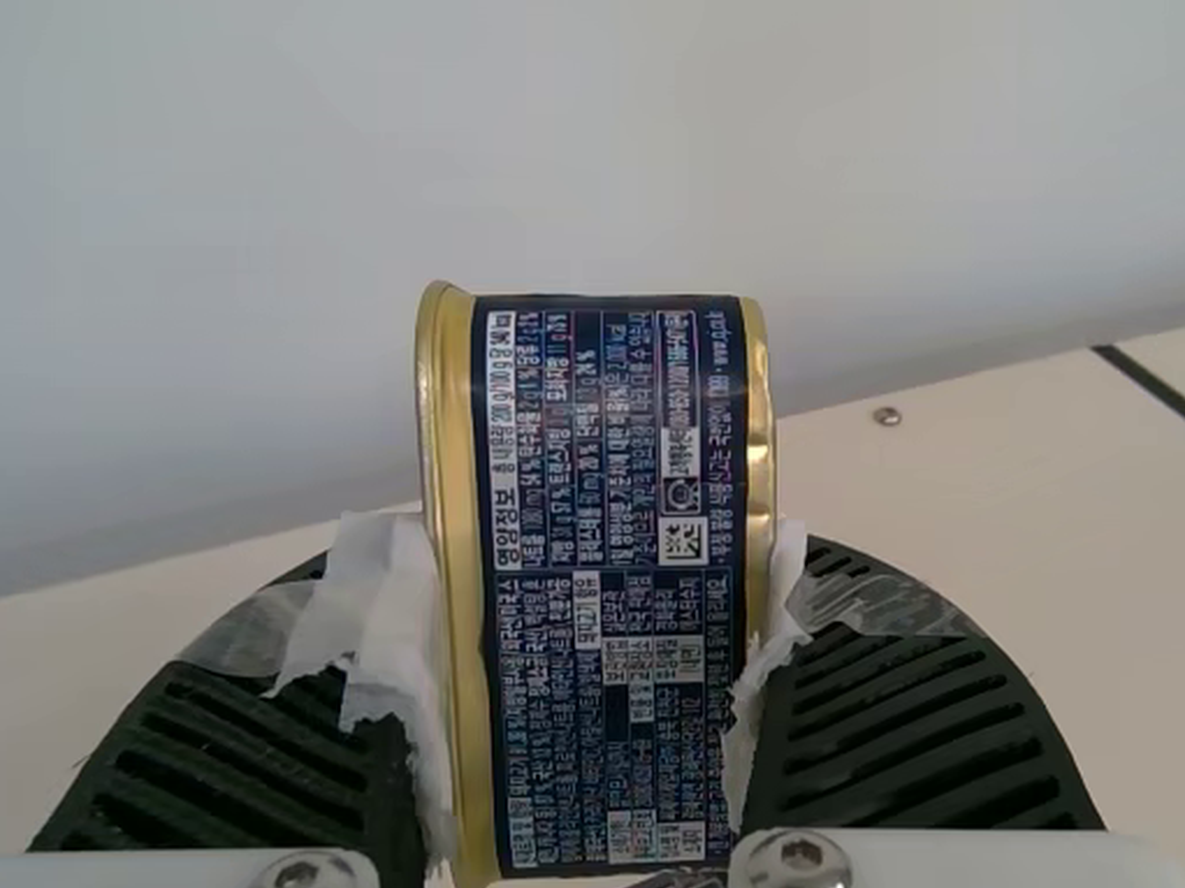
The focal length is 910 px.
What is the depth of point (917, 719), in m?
0.09
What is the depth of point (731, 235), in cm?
44.7
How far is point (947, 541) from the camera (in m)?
0.42
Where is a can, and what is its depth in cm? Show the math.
Location: (599, 485)
Edge pixels: (588, 297), (624, 871)
Size in the image = √((624 − 588)² + (871 − 297)²) = 575 px
Physical size ≈ 7.9 cm
Distance = focal length × physical size / size in the image = 910 × 7.9 / 575 = 12.5 cm
